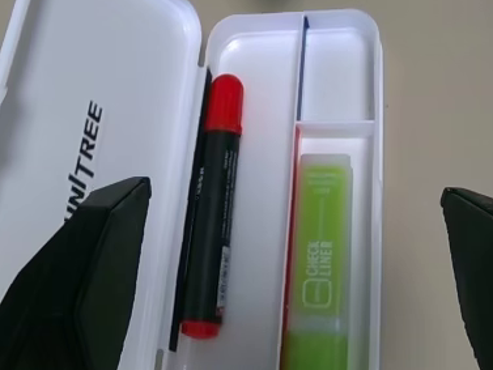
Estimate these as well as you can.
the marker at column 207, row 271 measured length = 126 millimeters.
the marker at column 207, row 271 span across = 15 millimeters.
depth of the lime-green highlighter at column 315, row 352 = 204 millimeters.
